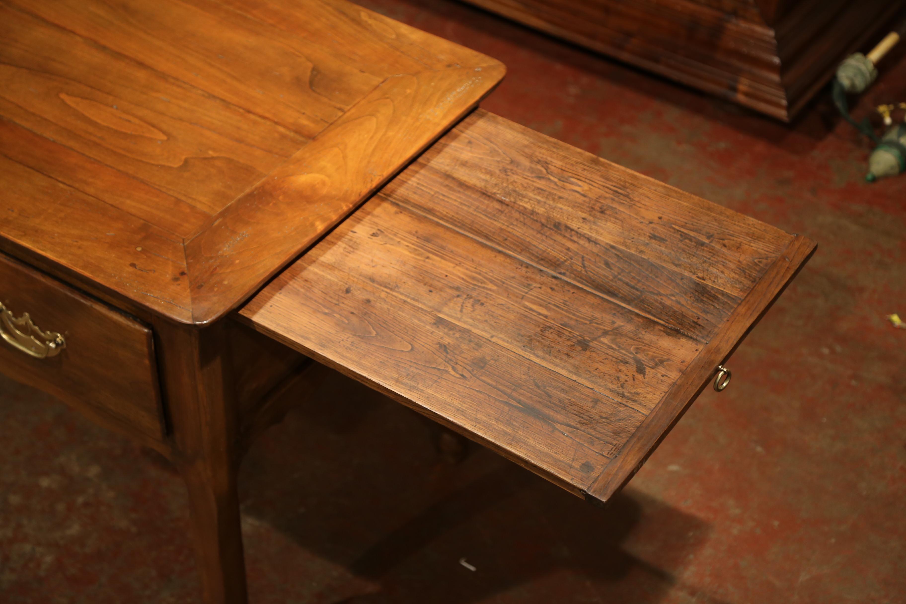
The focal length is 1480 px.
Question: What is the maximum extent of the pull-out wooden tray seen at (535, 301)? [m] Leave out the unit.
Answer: 0.59

